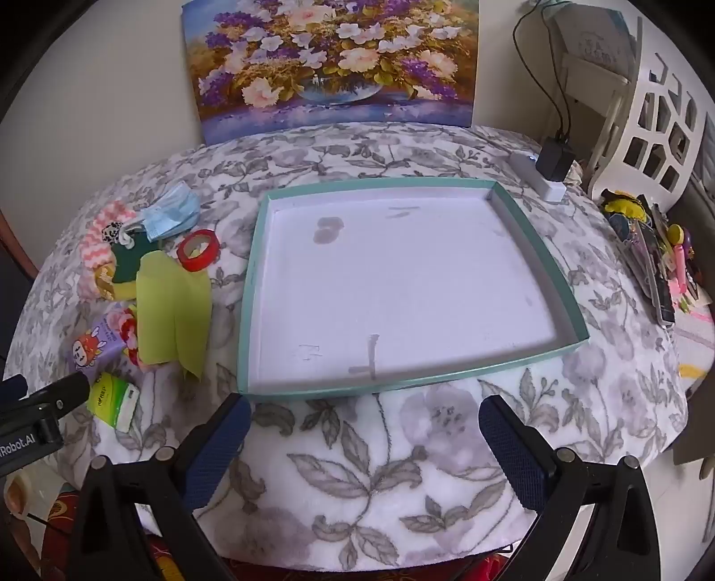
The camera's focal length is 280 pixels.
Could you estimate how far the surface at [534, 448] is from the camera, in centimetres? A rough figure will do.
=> 6 centimetres
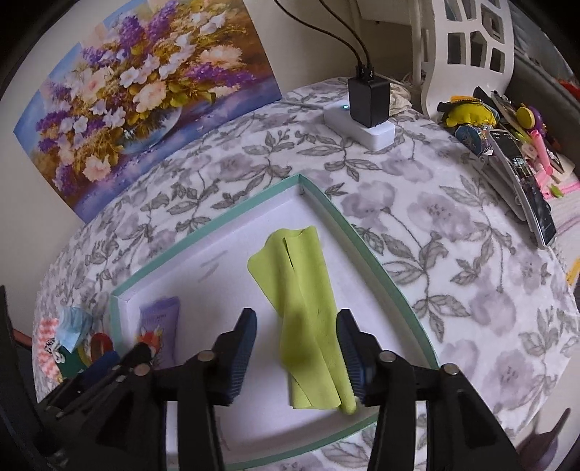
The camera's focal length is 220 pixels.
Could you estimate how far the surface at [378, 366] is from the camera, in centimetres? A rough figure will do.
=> 7 centimetres
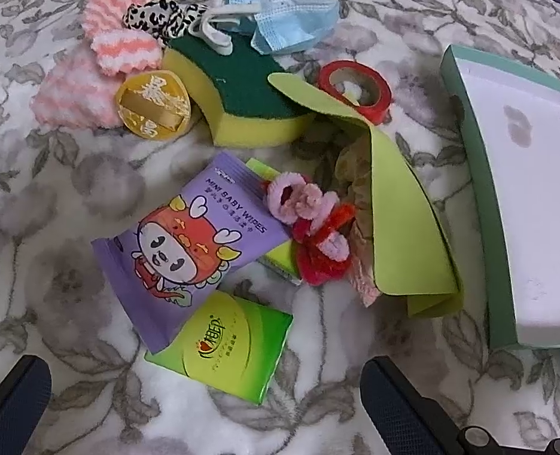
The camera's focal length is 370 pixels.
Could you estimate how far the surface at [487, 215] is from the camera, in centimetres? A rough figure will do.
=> 21 centimetres
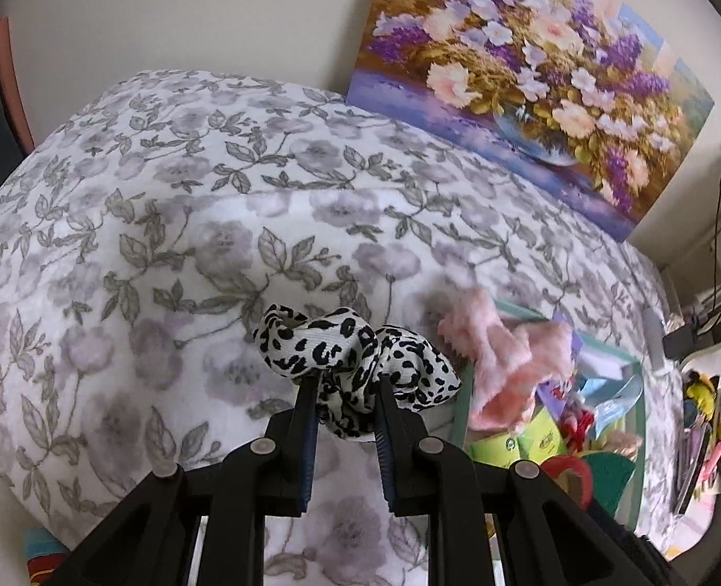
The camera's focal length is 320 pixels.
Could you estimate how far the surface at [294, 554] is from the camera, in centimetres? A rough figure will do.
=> 17 centimetres
